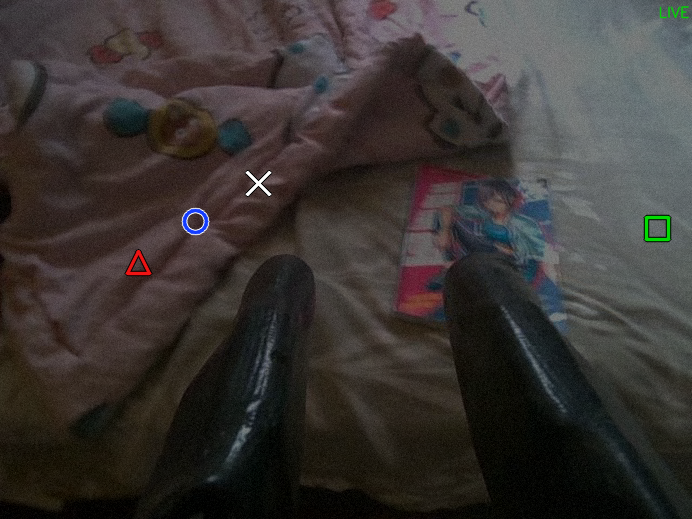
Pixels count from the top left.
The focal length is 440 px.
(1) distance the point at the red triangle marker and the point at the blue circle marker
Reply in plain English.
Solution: They're about 6.3cm apart.
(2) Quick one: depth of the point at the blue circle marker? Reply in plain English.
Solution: I'd estimate 42.2cm.
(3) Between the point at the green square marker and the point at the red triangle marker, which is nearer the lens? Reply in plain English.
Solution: Should be the point at the red triangle marker.
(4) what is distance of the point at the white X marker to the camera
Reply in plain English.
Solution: About 43.4cm.
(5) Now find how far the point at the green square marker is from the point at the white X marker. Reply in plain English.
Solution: Straight line: 42.9cm.
